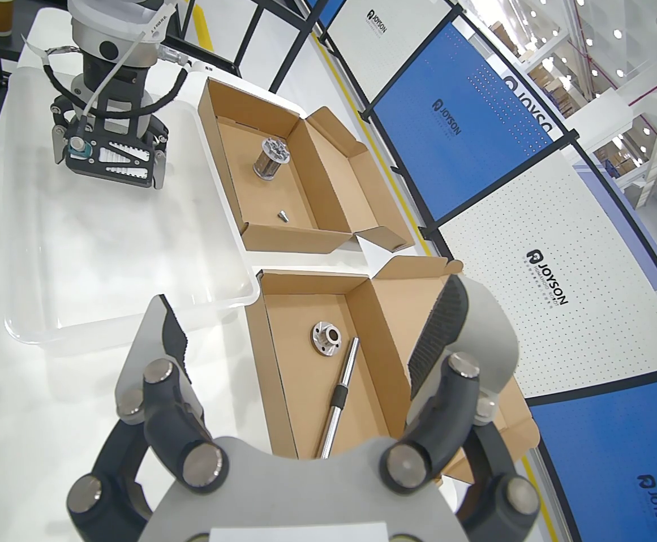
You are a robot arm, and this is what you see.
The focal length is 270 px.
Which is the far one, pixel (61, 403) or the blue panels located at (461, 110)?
That's the blue panels located at (461, 110).

